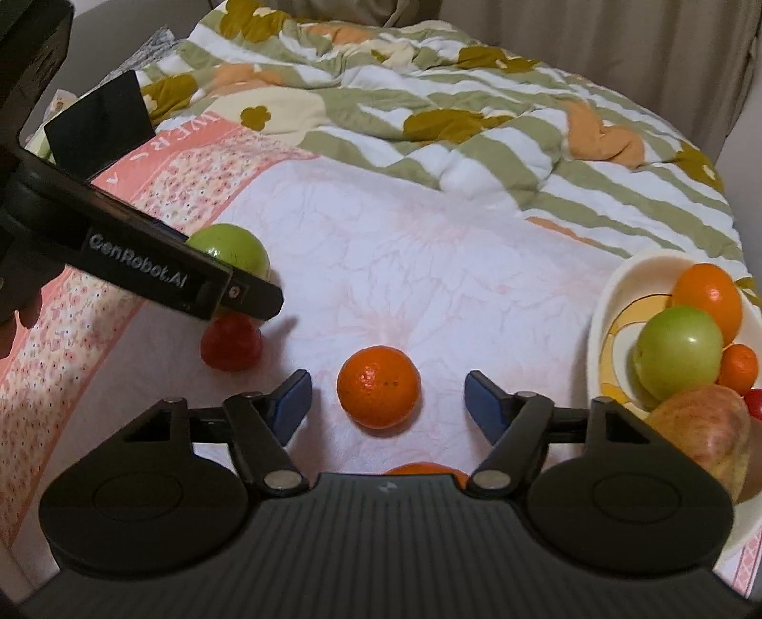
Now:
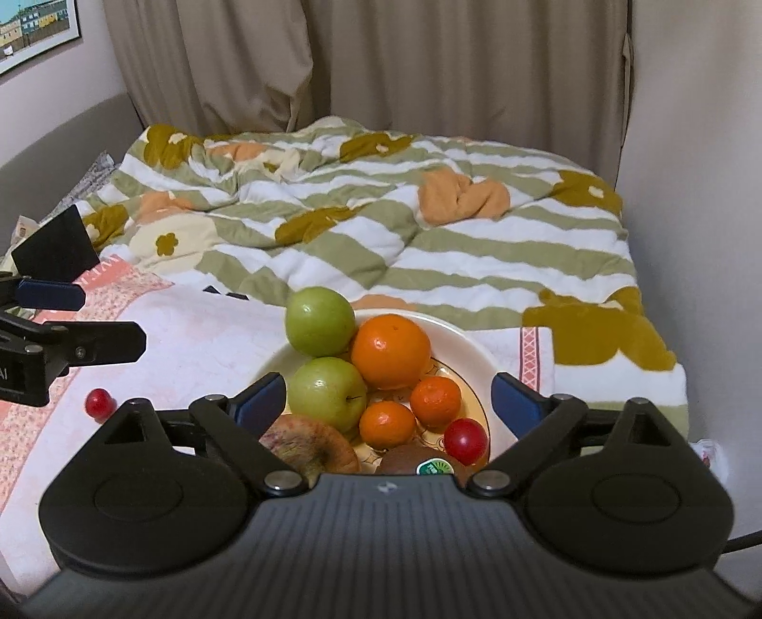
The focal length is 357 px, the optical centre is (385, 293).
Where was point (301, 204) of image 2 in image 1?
[428, 100]
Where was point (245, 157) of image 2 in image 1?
[348, 41]
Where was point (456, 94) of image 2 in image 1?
[578, 32]
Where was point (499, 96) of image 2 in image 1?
[620, 48]
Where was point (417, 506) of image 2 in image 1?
on the gripper
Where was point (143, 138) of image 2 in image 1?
[221, 9]
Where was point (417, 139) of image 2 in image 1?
[539, 64]
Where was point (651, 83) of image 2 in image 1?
out of view
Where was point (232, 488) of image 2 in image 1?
on the gripper
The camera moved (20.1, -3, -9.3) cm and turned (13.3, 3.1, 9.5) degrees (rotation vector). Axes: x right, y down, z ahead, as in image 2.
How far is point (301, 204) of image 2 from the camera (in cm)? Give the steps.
Same point in image 1: (428, 100)
Lens distortion: too large to triangulate
Depth ≈ 82.9 cm
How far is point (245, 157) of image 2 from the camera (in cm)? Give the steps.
Same point in image 1: (348, 41)
Lens distortion: too large to triangulate
Depth ≈ 101.8 cm
